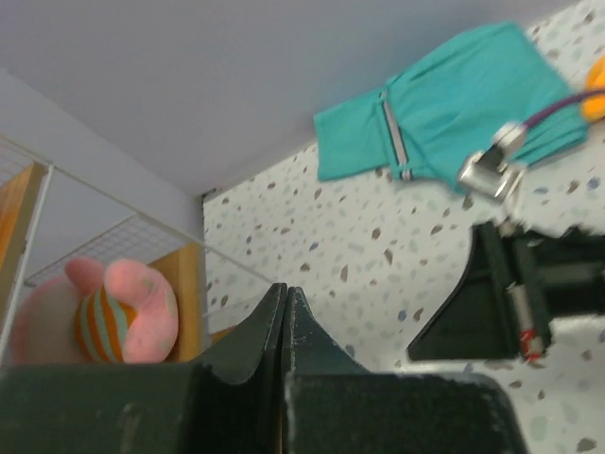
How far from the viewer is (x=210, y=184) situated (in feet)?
2.692

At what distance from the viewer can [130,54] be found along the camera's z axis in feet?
1.816

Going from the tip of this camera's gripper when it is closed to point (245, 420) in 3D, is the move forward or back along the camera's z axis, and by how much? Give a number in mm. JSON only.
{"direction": "back", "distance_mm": 98}

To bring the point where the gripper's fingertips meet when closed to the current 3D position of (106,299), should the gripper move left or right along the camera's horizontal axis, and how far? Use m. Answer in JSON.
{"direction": "left", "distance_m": 0.165}

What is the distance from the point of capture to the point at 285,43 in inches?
22.93

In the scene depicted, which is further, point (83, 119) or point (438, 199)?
point (83, 119)

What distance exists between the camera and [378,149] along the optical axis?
628 millimetres

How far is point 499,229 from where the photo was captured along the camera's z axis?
258 millimetres

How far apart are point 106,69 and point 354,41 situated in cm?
39.6

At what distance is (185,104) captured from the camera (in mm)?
642

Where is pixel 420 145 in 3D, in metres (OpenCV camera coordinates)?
(0.171, -0.130, 0.564)

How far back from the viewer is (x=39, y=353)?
1.024 feet

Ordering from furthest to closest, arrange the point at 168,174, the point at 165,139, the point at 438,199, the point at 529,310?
the point at 168,174 → the point at 165,139 → the point at 438,199 → the point at 529,310

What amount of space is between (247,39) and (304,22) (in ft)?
0.302

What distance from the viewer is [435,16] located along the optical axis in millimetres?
585

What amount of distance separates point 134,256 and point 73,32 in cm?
34.5

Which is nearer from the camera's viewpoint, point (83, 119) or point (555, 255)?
point (555, 255)

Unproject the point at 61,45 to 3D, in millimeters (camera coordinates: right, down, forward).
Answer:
(-357, -266, 527)

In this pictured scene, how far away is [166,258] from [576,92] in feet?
1.839

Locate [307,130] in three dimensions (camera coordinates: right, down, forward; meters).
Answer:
(-0.002, -0.198, 0.730)

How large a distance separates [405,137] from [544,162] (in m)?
0.199

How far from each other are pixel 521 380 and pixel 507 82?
0.401 metres

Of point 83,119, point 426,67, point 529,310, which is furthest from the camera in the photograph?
point 83,119

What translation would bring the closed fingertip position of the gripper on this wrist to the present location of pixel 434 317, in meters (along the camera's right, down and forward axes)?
(0.106, 0.043, 0.136)

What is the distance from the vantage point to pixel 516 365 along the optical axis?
1.387ft

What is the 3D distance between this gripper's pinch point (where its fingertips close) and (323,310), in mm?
434

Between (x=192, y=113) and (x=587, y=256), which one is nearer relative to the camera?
(x=587, y=256)
